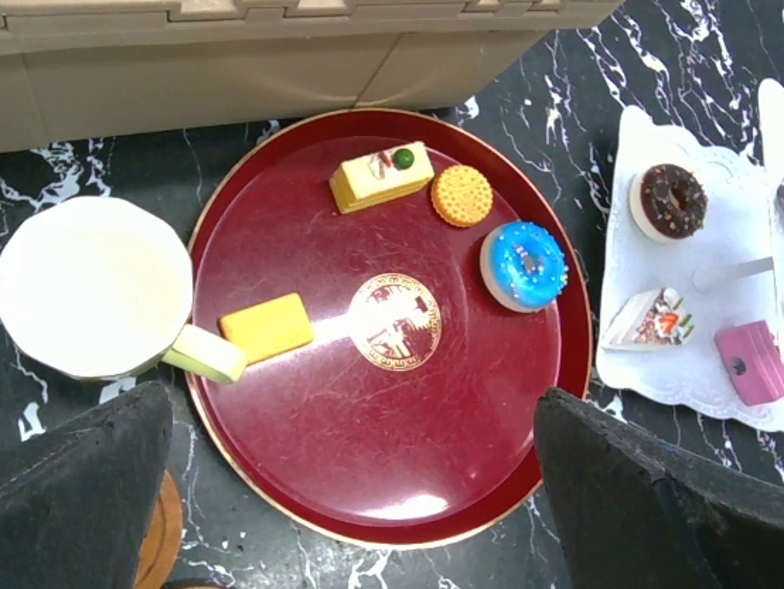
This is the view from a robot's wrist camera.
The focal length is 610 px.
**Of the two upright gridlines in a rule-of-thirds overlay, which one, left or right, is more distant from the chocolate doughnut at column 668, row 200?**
left

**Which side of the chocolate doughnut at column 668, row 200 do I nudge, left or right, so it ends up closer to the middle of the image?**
right

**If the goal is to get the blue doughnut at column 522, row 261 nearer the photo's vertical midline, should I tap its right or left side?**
right

